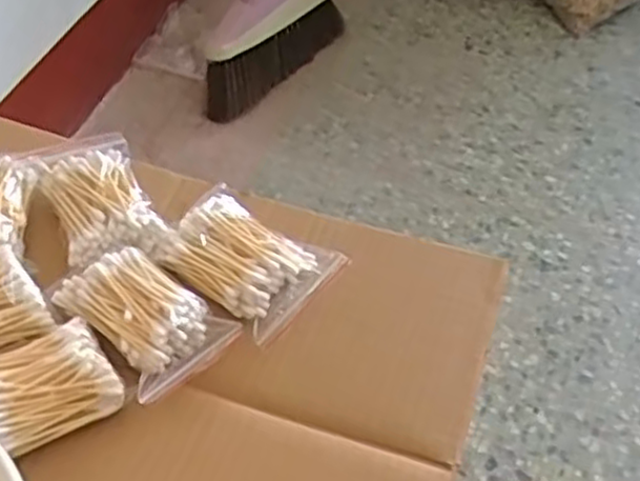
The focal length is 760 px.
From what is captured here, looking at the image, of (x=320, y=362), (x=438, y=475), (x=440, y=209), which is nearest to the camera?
(x=438, y=475)

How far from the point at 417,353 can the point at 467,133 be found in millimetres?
925

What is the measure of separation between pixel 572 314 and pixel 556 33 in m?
0.735

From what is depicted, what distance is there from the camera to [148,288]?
0.437 metres

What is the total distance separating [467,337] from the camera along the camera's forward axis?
45.1 centimetres

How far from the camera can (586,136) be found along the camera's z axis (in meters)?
1.349

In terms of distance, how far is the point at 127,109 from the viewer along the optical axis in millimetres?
1265

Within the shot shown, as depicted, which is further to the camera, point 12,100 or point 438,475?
point 12,100

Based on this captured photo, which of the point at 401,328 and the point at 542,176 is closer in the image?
the point at 401,328

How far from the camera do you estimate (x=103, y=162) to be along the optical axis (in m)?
0.495

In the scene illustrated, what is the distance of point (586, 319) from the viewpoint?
1.059 metres

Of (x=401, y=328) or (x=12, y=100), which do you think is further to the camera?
(x=12, y=100)

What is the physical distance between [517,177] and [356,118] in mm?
287

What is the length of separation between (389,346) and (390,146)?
32.55 inches

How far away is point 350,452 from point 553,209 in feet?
2.877

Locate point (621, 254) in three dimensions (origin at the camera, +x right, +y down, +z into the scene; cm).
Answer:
(45.3, 2.1, 114.9)

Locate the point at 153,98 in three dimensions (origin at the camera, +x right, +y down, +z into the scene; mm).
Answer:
(-284, -243, 1302)

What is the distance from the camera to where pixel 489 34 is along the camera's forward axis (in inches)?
59.37

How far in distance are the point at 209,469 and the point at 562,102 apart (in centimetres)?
118.2

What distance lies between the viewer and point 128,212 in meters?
0.474

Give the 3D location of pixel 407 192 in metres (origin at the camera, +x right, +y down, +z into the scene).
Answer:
(0.137, -0.076, 1.195)

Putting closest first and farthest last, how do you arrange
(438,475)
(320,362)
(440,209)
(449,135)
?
(438,475)
(320,362)
(440,209)
(449,135)

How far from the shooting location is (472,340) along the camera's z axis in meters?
0.450
